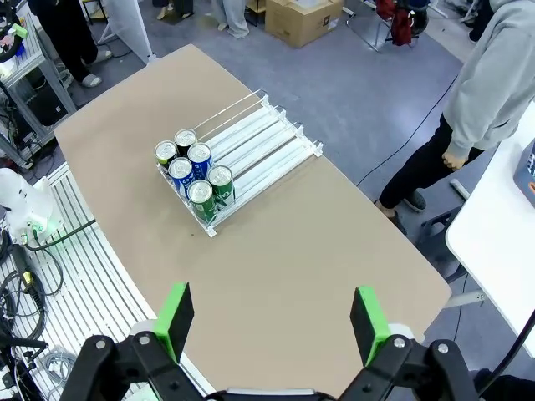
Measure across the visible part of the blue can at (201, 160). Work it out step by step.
True span ≈ 4.5 cm
Opposite edges: (192, 164), (212, 157)
Span in the image = √((212 - 192)² + (164 - 157)²) = 21 px
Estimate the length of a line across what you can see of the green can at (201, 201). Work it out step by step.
True span ≈ 4.6 cm
Opposite edges: (192, 204), (213, 198)
Span in the image = √((213 - 192)² + (204 - 198)²) = 22 px
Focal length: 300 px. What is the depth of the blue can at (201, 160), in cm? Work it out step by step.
Distance = focal length · true span / span in the image = 300 · 4.5 / 21 = 64.3 cm
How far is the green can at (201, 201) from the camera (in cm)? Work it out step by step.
Distance = focal length · true span / span in the image = 300 · 4.6 / 22 = 62.7 cm
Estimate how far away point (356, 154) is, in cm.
189.0
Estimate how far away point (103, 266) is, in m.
0.796
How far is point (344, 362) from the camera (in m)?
0.609
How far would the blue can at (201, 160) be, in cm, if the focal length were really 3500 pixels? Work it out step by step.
Distance = focal length · true span / span in the image = 3500 · 4.5 / 21 = 750.0 cm
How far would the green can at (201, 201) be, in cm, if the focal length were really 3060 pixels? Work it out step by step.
Distance = focal length · true span / span in the image = 3060 · 4.6 / 22 = 639.8 cm
